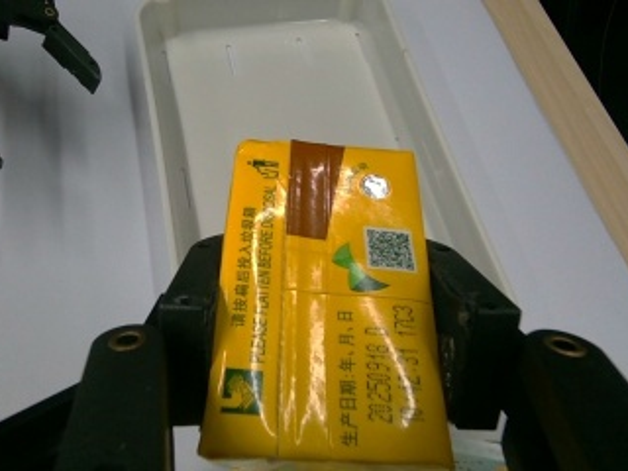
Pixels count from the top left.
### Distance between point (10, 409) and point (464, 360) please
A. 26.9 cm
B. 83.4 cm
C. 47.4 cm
A

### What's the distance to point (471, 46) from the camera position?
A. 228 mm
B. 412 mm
B

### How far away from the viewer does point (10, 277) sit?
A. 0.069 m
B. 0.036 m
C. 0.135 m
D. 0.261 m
D

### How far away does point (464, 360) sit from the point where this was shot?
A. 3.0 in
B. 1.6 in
A

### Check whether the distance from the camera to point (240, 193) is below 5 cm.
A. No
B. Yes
A

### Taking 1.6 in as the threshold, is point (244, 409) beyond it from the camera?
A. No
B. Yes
B

